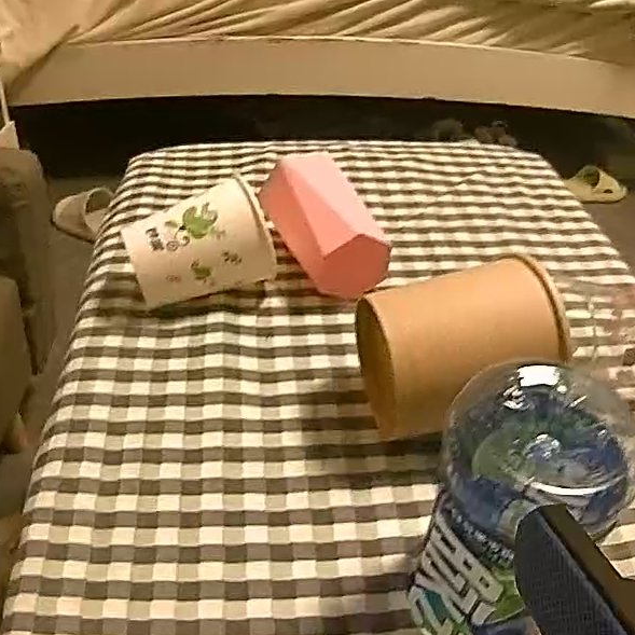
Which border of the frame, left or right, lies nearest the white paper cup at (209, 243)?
Left.
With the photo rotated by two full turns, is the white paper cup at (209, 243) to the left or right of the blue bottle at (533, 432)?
Left.
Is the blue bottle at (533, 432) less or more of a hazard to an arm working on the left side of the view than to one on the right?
Less.
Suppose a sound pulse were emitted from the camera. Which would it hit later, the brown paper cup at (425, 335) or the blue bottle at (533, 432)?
The brown paper cup.
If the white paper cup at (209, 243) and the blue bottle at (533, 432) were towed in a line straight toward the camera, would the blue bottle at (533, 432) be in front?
Yes.
